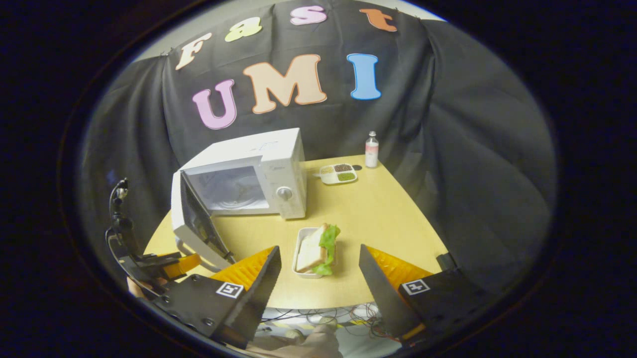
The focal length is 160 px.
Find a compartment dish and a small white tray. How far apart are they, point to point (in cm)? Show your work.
Compartment dish: at (338, 174), depth ≈ 71.2 cm
Small white tray: at (298, 248), depth ≈ 39.2 cm
Offset across the image ≈ 28.4 cm
Depth offset = 71.2 − 39.2 = 32.0 cm
Total distance = √(offset across the image² + depth offset²) = √(28.4² + 32.0²) = 42.8 cm
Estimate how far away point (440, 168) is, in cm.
73.1
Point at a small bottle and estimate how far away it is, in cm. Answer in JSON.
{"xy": [372, 148], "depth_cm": 67.9}
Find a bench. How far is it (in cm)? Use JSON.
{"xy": [377, 208], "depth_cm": 51.4}
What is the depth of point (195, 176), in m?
0.451
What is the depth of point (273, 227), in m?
0.497
